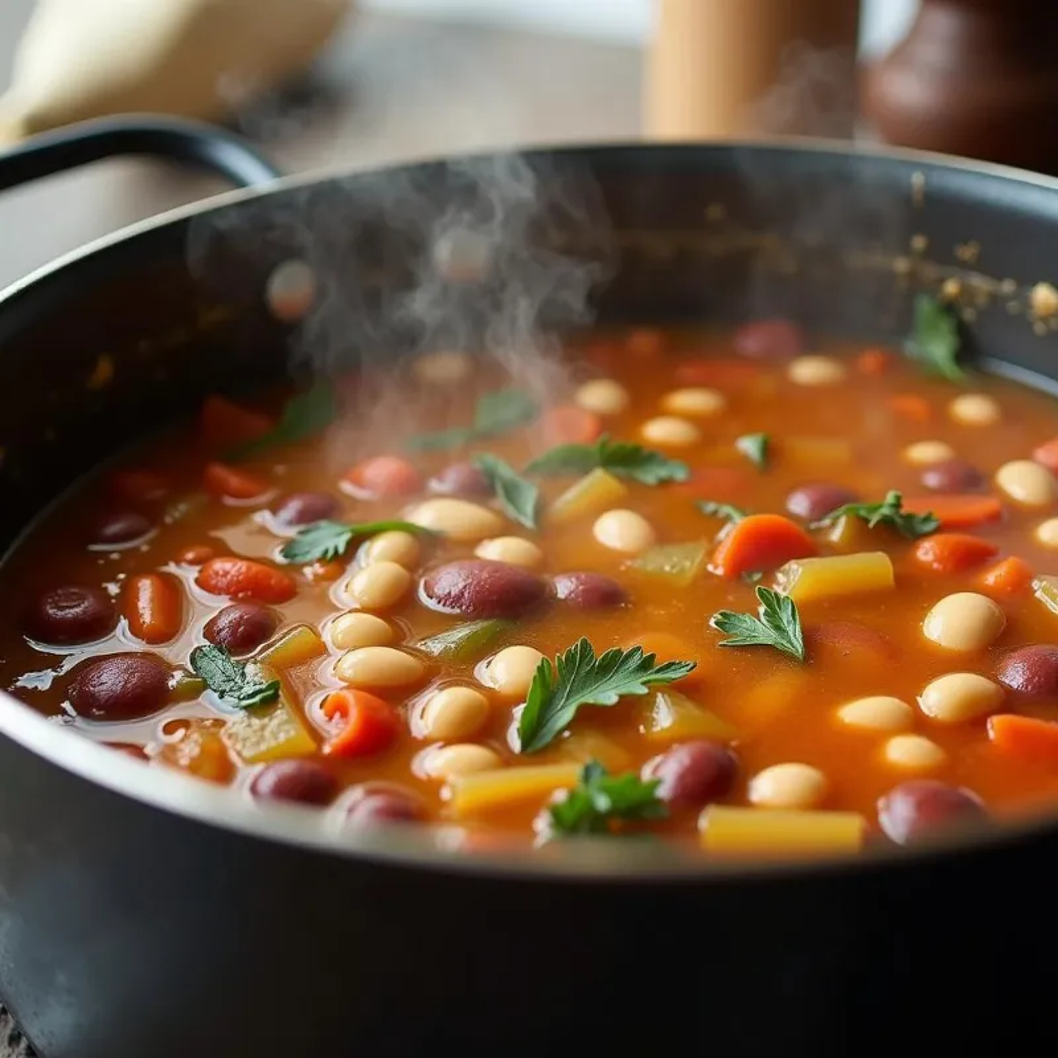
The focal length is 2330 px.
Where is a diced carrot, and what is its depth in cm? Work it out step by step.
Location: (761, 545)
Endpoints: (709, 564), (807, 533)
Span in pixels = sqrt((807 - 709)**2 + (564 - 533)**2) = 103 px
True span ~ 1.5 cm
Depth = focal length * true span / span in pixels = 2330 * 1.5 / 103 = 33.9 cm
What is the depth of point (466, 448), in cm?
37.4
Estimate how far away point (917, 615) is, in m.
0.326
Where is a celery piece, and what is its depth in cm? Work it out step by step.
Location: (464, 639)
Endpoints: (415, 648), (513, 623)
Span in pixels = sqrt((513 - 415)**2 + (648 - 623)**2) = 101 px
True span ~ 1.4 cm
Depth = focal length * true span / span in pixels = 2330 * 1.4 / 101 = 32.3 cm
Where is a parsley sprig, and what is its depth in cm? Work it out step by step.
Location: (586, 687)
Endpoints: (519, 720), (692, 661)
Span in pixels = sqrt((692 - 519)**2 + (720 - 661)**2) = 183 px
True span ~ 2.4 cm
Depth = focal length * true span / span in pixels = 2330 * 2.4 / 183 = 30.6 cm
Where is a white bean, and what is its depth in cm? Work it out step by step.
Location: (960, 697)
Endpoints: (918, 701), (1003, 693)
Span in pixels = sqrt((1003 - 918)**2 + (701 - 693)**2) = 85 px
True span ~ 1.1 cm
Depth = focal length * true span / span in pixels = 2330 * 1.1 / 85 = 30.2 cm
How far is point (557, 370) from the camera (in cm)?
40.1
